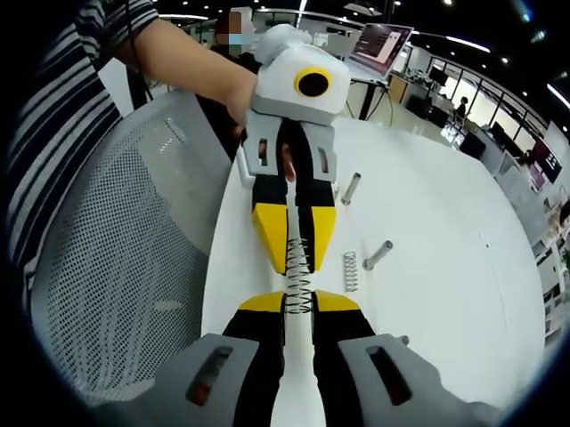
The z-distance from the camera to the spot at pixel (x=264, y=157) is 14 centimetres.
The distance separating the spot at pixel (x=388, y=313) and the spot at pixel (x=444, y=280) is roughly 13 centimetres.
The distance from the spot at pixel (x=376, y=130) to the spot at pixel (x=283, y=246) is 56 centimetres.
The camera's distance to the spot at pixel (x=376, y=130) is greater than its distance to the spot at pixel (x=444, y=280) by 30 centimetres.
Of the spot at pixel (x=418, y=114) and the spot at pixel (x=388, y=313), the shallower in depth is the spot at pixel (x=388, y=313).
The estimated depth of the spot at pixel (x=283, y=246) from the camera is 12 centimetres.
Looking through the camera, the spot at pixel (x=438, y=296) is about 20 centimetres away.
